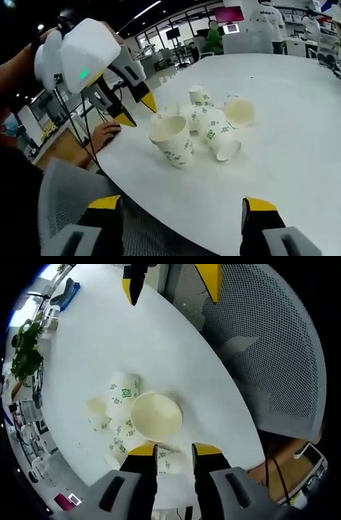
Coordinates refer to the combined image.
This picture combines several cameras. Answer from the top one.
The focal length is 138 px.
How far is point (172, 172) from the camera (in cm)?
27.8
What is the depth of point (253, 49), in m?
0.843
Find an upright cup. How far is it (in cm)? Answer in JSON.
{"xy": [172, 140], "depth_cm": 22.0}
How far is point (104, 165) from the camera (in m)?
0.366
